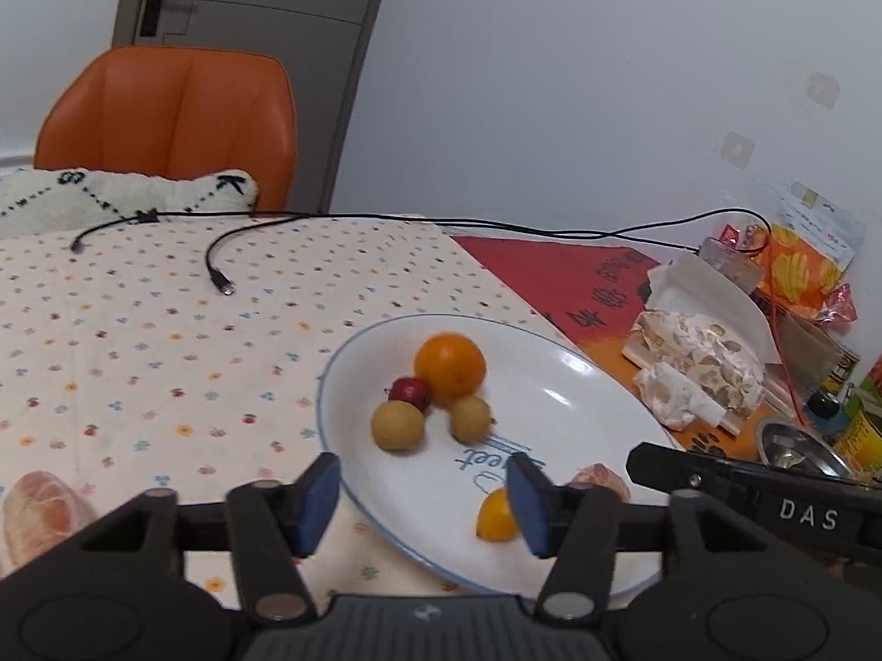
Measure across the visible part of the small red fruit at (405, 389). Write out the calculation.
Physical span ≈ 2.3 cm
Edges: (392, 384), (430, 400)
Apparent span = √((430 − 392)² + (400 − 384)²) = 41 px
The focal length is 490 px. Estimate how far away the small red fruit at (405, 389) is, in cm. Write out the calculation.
Depth = focal length × physical span ÷ apparent span = 490 × 2.3 ÷ 41 = 27.5 cm
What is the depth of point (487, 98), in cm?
111.3
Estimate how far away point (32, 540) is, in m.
0.131
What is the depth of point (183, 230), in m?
0.410
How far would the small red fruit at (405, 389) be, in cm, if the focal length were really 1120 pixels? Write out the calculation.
Depth = focal length × physical span ÷ apparent span = 1120 × 2.3 ÷ 41 = 62.8 cm
